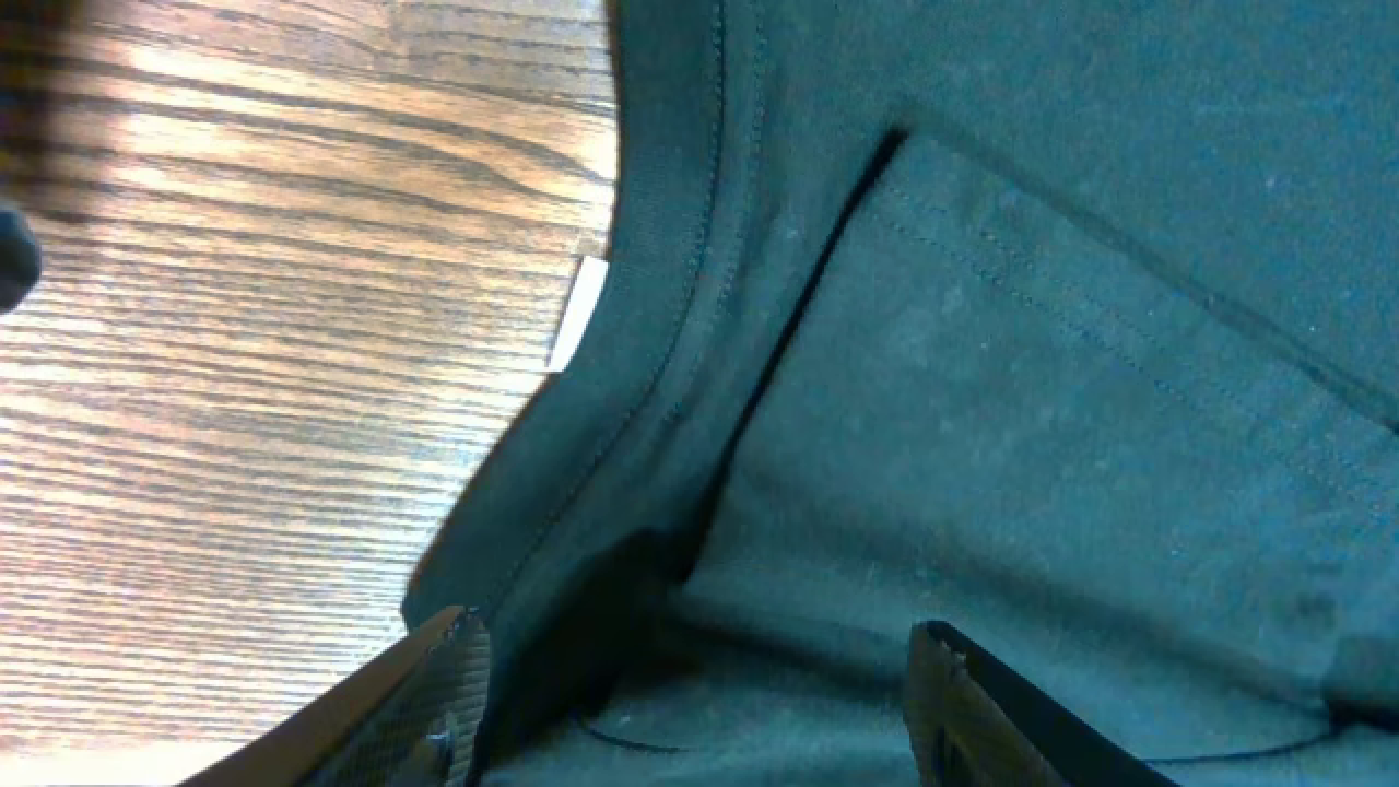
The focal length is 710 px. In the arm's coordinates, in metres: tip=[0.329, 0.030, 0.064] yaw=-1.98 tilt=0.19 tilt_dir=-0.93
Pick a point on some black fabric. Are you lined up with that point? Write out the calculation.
Black fabric: at (978, 383)
Going straight down, the gripper lands at: (669, 452)
Error right in the picture ~ 0.072 m
Error up in the picture ~ 0.014 m
Picture right, in the arm's axes = (cos(yaw), sin(yaw)) = (cos(-1.98), sin(-1.98)) = (-0.398, -0.917)
Picture up, in the arm's axes = (-sin(yaw), cos(yaw)) = (0.917, -0.398)
Move = error right * picture right + error up * picture up = 0.072 * (-0.398, -0.917) + 0.014 * (0.917, -0.398) = (-0.016, -0.072) m
Goal = tip + move = (0.329, 0.030) + (-0.016, -0.072) = (0.313, -0.042) m
Length of the move = sqrt((-0.016)**2 + (-0.072)**2) = 0.074 m
Lined up (within 0.02 m)? 0.074 >= 0.02, so no
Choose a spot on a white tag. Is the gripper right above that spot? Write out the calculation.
White tag: at (591, 280)
Going straight down, the gripper lands at: (669, 452)
Error right in the picture ~ -0.017 m
Error up in the picture ~ 0.039 m
Picture right, in the arm's axes = (cos(yaw), sin(yaw)) = (cos(-1.98), sin(-1.98)) = (-0.398, -0.917)
Picture up, in the arm's axes = (-sin(yaw), cos(yaw)) = (0.917, -0.398)
Move = error right * picture right + error up * picture up = -0.017 * (-0.398, -0.917) + 0.039 * (0.917, -0.398) = (0.043, 0.000) m
Goal = tip + move = (0.329, 0.030) + (0.043, 0.000) = (0.372, 0.030) m
Length of the move = sqrt(0.043**2 + 0.000**2) = 0.043 m
Lined up (within 0.02 m)? 0.043 >= 0.02, so no
